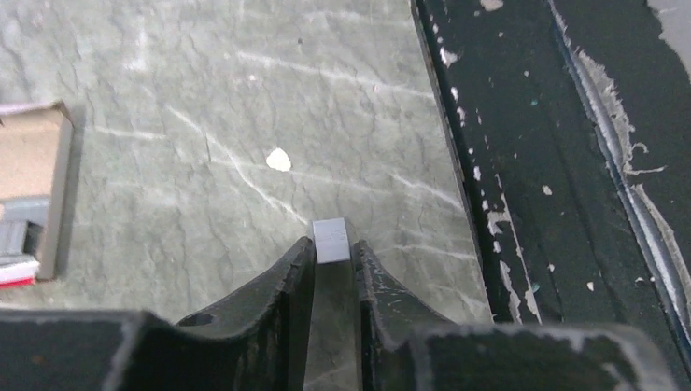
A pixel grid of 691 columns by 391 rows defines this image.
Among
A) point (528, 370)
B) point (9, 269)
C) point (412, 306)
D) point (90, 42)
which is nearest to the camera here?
point (528, 370)

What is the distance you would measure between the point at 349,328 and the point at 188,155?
0.097 metres

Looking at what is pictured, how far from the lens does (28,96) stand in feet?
0.581

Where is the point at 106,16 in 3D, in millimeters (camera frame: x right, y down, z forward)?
(-114, -86, 193)

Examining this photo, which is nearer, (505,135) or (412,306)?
(412,306)

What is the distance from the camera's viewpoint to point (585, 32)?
0.192m

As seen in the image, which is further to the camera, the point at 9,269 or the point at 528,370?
the point at 9,269

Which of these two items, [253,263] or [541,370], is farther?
[253,263]

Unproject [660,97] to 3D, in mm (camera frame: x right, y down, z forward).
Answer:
(143, -45, 180)

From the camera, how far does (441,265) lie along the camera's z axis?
0.512 feet

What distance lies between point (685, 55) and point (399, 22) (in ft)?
0.453

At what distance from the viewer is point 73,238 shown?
0.511ft

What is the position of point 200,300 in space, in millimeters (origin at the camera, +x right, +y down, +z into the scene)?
(-54, 39, 149)

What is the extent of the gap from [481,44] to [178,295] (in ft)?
0.568

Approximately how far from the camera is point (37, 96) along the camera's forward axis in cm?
17.7

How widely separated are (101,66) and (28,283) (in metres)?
0.099

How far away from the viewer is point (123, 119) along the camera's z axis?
0.174 metres

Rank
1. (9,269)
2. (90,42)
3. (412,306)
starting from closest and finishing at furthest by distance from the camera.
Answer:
(412,306)
(9,269)
(90,42)

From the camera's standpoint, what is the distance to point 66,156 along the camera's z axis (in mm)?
167

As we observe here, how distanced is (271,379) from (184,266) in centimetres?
9.2

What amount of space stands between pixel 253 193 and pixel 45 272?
0.080 meters

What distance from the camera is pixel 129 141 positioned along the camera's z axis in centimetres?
17.1

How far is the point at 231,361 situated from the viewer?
5.0cm
